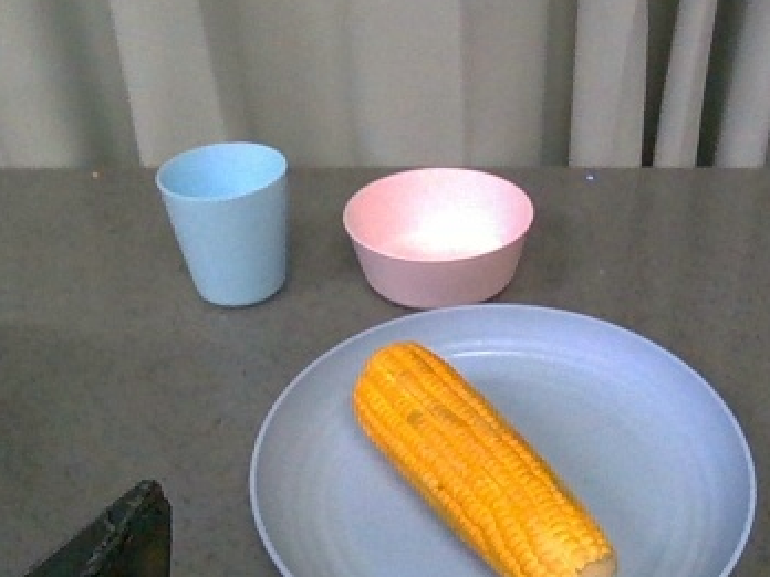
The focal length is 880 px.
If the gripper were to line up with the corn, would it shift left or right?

From what I can see, left.

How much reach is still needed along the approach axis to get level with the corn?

About 223 mm along the axis.

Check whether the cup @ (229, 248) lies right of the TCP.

no

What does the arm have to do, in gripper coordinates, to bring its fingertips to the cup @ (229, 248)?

It's 145 mm left, 162 mm down and 390 mm forward in the gripper's frame.

